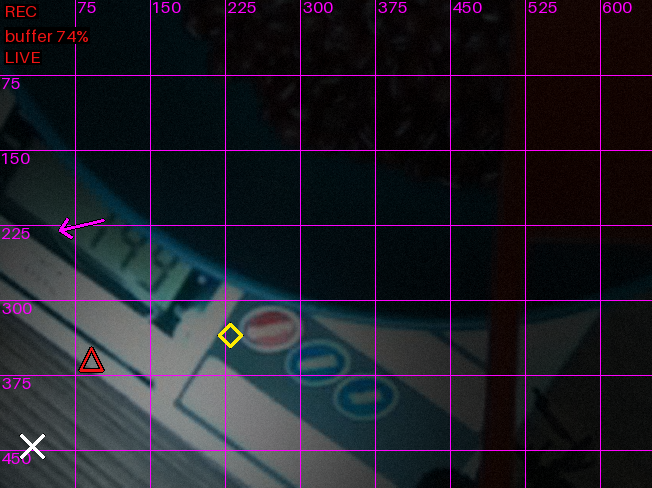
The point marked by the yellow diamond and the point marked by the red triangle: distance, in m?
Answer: ~0.037 m
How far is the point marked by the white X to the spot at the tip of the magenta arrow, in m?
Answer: ~0.063 m
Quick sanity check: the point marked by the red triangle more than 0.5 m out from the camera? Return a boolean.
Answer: false
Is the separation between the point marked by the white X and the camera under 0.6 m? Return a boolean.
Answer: true
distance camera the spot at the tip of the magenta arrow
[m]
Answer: ~0.269 m
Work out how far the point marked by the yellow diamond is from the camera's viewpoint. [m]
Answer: ~0.258 m
